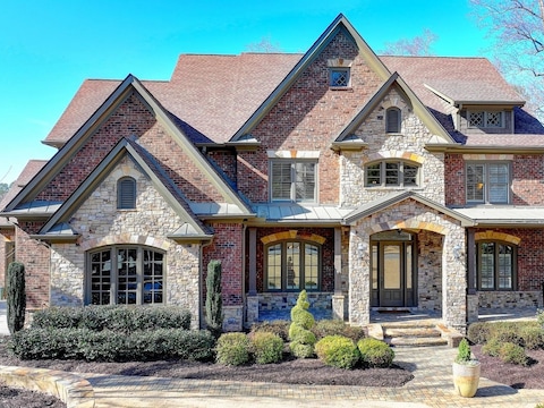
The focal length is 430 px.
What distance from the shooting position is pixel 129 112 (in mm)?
13885

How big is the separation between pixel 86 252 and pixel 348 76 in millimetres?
10597

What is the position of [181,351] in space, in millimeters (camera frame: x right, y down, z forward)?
(-2157, 3560, 10388)

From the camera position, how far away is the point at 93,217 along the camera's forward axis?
40.3 ft

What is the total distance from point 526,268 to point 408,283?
4.58m

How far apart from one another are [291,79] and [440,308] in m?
9.87

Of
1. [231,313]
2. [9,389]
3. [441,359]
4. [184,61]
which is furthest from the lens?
[184,61]

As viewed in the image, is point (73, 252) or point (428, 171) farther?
point (428, 171)

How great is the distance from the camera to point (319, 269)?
50.9 feet

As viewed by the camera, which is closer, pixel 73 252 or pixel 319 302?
pixel 73 252

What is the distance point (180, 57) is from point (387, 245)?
12649mm

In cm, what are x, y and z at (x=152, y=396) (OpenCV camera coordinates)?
(-230, 371, 836)

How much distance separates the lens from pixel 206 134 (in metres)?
15.9

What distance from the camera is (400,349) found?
1169cm

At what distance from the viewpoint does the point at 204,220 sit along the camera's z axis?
1310cm

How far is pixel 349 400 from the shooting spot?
8149mm

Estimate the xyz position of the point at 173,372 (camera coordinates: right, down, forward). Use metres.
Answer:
(-2.19, 3.78, 9.70)

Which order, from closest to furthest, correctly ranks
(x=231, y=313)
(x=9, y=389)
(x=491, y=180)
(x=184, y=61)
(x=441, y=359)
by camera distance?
(x=9, y=389)
(x=441, y=359)
(x=231, y=313)
(x=491, y=180)
(x=184, y=61)

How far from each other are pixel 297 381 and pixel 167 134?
28.1 ft

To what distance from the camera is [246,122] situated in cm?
1514

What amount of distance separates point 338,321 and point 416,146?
6.79m

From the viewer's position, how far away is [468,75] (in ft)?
59.3
